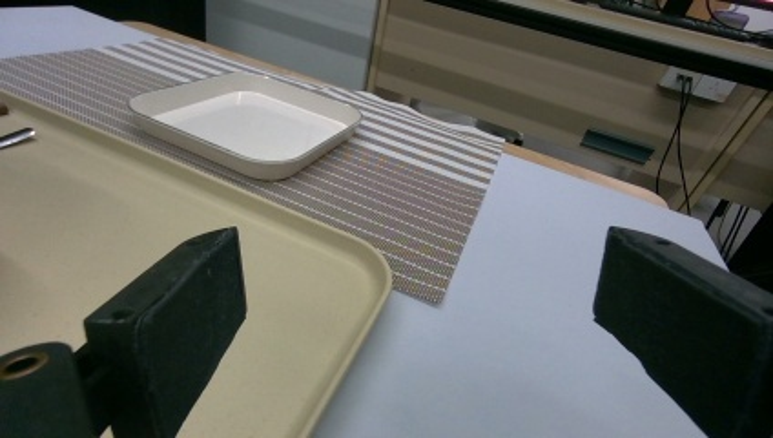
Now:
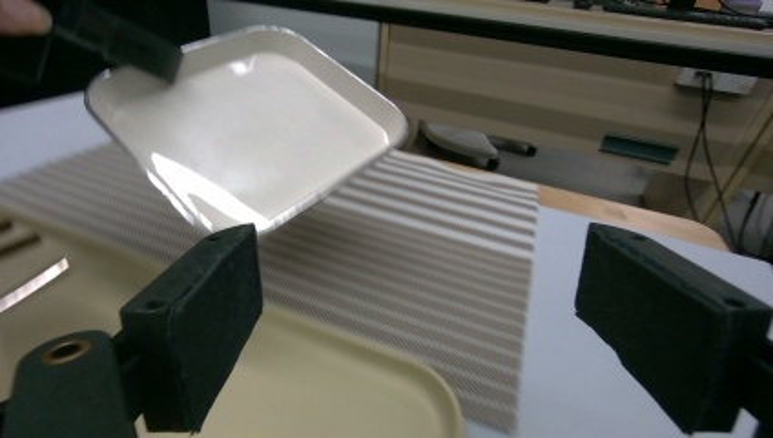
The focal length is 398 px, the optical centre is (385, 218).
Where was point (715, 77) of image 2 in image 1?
[695, 82]
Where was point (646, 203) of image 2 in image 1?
hidden
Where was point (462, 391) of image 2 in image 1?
[396, 272]
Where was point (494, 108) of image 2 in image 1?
[484, 92]
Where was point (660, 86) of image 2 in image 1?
[644, 86]
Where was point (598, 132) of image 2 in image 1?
[581, 126]
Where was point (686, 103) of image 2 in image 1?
[665, 105]
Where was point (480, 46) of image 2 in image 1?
[476, 28]
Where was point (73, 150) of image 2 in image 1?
[50, 49]
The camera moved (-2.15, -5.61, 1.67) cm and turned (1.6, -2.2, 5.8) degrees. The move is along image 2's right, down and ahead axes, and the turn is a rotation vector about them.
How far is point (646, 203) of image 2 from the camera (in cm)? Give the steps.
In image 1: hidden, so can't triangulate
Estimated depth ≈ 171.7 cm
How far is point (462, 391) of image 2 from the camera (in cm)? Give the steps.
In image 1: (396, 272)
Lens distortion: small
With the camera's turn undone = (396, 272) rotated by (-1.6, 2.2, -5.8) degrees = (417, 281)
Disparity in y = 281 - 391 = -110 px
Pixels from centre = 281 - 218 = 63 px
Depth = (focal length × move down - pixels from centre × move ahead) / disparity = (398 × (-5.61) - 63 × 1.67) / (-110) = (-2232.78 - 105.21) / (-110) = -2337.99 / (-110) = 21.3 cm
